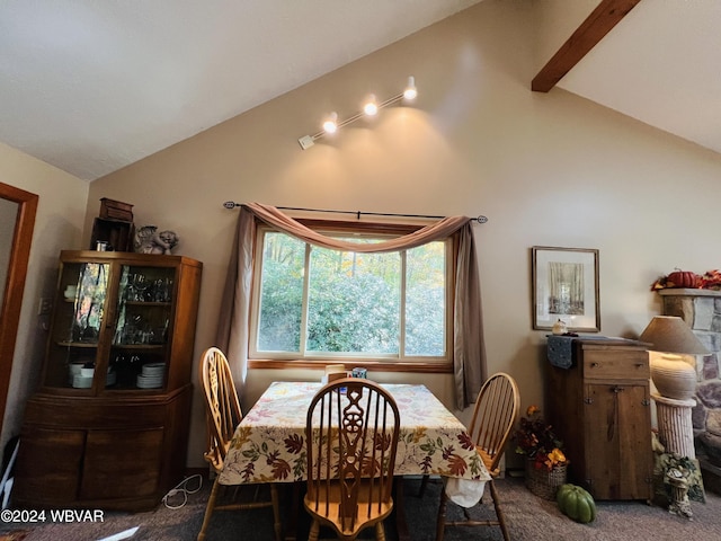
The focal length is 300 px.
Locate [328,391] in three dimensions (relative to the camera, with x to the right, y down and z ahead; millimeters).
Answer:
(-129, 488, 1229)

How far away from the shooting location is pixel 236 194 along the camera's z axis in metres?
2.53

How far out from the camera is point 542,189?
2715mm

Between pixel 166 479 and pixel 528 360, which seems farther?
pixel 528 360

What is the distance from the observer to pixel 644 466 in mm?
2100

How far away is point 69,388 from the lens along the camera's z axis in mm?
1955

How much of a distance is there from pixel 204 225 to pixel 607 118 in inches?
146

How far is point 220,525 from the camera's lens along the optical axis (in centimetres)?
178

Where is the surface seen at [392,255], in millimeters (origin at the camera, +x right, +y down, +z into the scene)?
(275, -130, 2615)

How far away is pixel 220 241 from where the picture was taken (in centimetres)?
248

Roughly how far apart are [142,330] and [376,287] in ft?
5.75

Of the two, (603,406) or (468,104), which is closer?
(603,406)

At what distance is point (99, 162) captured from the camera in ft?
7.68

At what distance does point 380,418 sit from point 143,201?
2437 millimetres

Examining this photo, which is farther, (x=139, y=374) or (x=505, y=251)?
(x=505, y=251)

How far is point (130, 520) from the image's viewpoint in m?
1.80

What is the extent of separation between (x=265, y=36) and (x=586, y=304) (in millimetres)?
3269

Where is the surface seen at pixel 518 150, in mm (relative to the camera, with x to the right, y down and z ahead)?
(1424, -1080, 2744)

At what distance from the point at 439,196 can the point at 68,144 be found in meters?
2.77

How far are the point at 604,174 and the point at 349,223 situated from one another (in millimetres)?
2361

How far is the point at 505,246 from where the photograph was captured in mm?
2633
